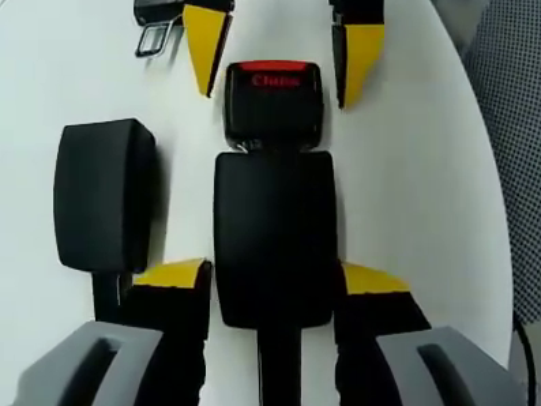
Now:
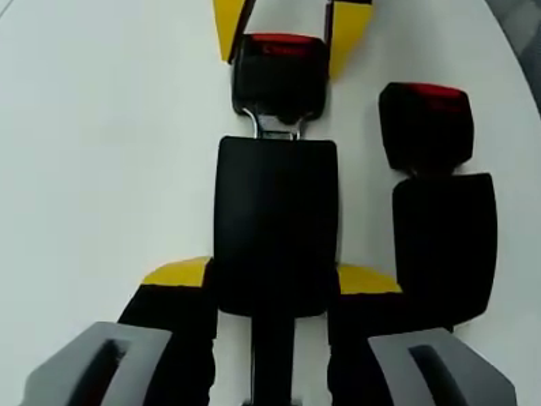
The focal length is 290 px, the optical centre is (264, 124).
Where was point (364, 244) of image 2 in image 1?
[201, 223]
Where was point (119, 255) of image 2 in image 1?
[24, 217]
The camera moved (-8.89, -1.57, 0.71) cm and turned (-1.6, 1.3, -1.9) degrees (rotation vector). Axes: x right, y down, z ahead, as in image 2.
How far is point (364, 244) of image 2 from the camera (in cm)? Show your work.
In image 1: (201, 223)
Lens distortion: too large to triangulate
Depth by eye ≈ 13.4 cm
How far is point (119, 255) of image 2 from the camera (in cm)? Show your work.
In image 1: (24, 217)
Lens distortion: too large to triangulate
Depth by eye ≈ 12.7 cm
